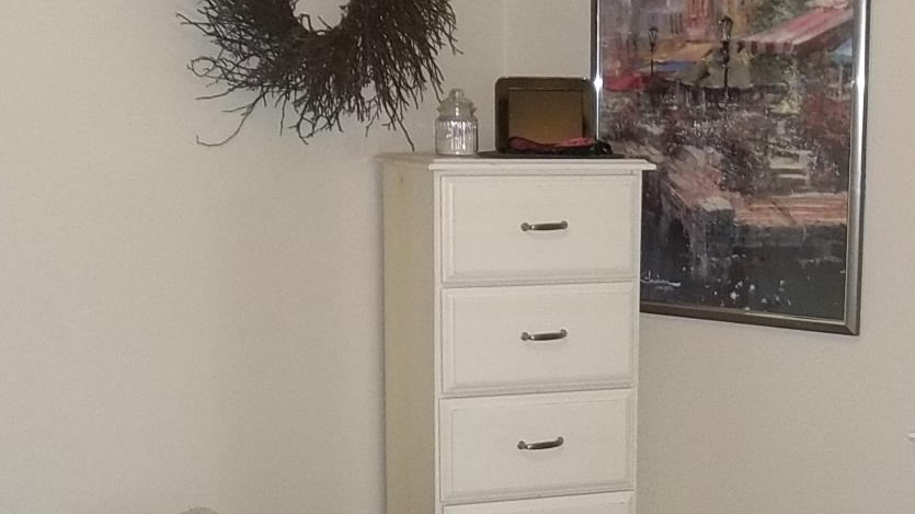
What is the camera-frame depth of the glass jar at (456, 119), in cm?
310.5
